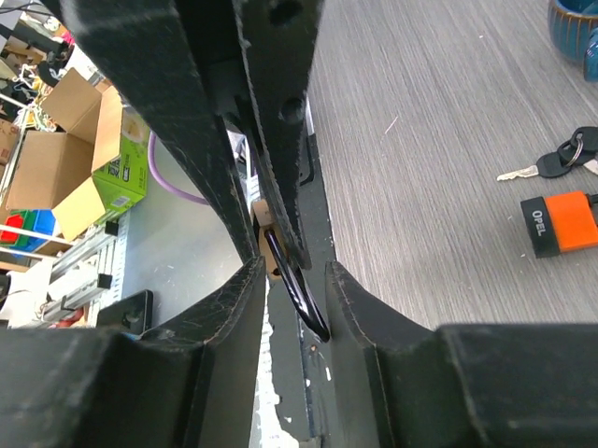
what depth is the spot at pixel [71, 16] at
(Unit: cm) roughly 7.1 centimetres
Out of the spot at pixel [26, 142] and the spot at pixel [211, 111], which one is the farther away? the spot at pixel [26, 142]
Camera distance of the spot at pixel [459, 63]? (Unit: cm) roughly 38.8 centimetres
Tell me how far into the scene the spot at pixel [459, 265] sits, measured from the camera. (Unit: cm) roughly 32.5 centimetres
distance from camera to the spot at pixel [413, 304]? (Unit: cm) roughly 34.0 centimetres
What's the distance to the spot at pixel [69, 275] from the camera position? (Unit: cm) roughly 83.7 centimetres
